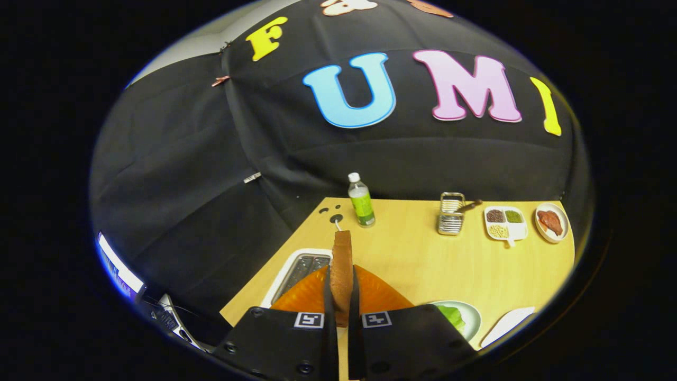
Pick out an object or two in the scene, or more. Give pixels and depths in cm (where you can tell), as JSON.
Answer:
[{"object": "toaster", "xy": [302, 266], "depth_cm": 30.8}, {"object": "green-labelled bottle", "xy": [362, 201], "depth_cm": 54.2}, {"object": "small wire rack", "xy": [451, 214]}]

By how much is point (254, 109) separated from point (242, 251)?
0.91m

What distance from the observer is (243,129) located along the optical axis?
81.1 centimetres

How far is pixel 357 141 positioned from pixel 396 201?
0.32 metres

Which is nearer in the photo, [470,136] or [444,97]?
[444,97]

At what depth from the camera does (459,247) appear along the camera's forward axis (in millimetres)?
393

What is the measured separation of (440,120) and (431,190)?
0.32 meters

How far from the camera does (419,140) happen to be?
54.2 cm

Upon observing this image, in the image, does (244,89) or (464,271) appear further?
(244,89)

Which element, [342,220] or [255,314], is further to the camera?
[342,220]

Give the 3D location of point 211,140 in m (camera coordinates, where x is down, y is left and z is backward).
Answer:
(-0.350, 0.700, -0.682)

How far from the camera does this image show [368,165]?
70.2cm

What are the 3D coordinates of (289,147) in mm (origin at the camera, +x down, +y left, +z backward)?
(-291, 275, -824)

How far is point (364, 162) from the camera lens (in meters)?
0.70

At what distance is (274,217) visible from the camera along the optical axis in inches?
40.09

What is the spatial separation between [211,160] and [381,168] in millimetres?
842

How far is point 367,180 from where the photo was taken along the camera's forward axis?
75.0cm

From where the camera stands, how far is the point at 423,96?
1.414ft
